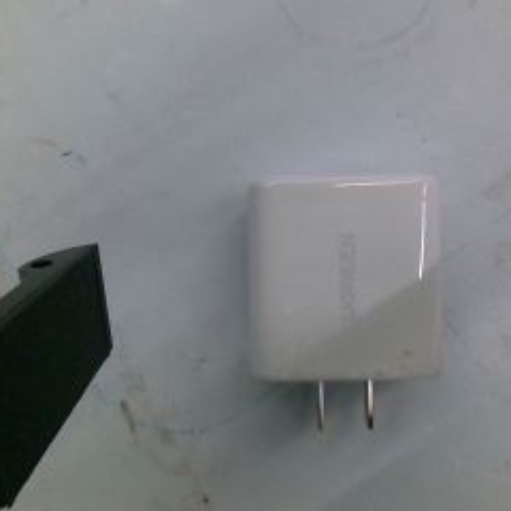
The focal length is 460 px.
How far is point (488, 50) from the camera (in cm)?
13.9
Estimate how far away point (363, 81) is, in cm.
14.0
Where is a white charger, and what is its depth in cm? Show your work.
Pixel: (343, 233)
Edges: (341, 179), (345, 379)
Apparent size = √((345 - 341)² + (379 - 179)²) = 200 px
True size ≈ 4.8 cm
Depth = focal length × true size / apparent size = 460 × 4.8 / 200 = 11.0 cm
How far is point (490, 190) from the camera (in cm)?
13.8
